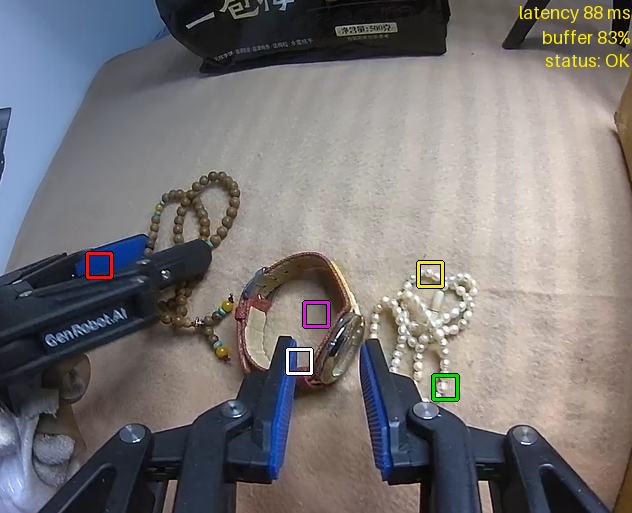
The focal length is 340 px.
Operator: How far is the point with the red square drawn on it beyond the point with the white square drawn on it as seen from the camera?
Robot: 3cm
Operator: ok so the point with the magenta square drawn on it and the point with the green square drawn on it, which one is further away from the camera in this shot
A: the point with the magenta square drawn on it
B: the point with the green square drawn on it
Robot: A
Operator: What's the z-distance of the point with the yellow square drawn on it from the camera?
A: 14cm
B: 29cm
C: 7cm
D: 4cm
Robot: A
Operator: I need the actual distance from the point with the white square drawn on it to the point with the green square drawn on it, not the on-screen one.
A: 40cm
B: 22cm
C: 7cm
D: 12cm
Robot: C
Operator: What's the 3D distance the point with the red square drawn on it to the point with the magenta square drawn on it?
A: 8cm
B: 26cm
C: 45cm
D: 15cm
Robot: D
